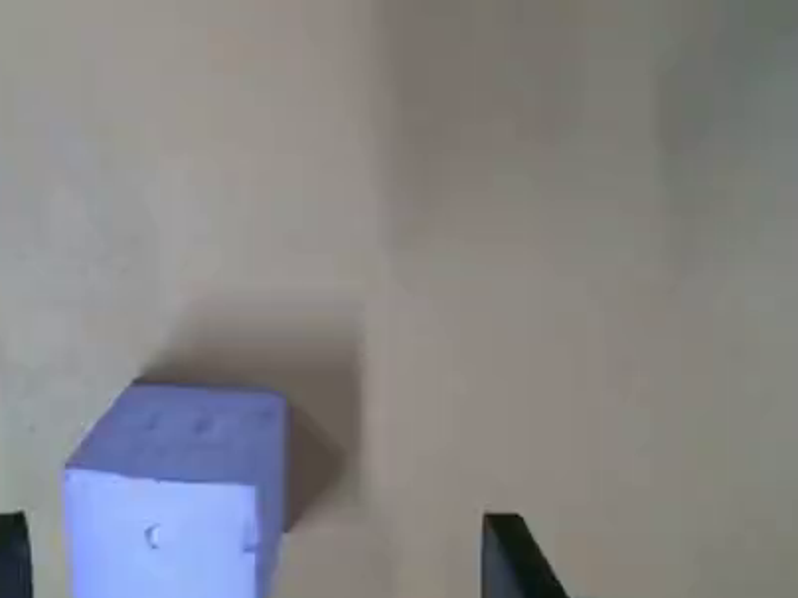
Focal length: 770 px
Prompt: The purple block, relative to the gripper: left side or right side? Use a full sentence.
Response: With the gripper as reference, the purple block sits to the left.

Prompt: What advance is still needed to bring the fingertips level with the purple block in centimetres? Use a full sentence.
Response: Looking down the gripper's axis, the fingertips are behind the purple block by 6.4 centimetres.

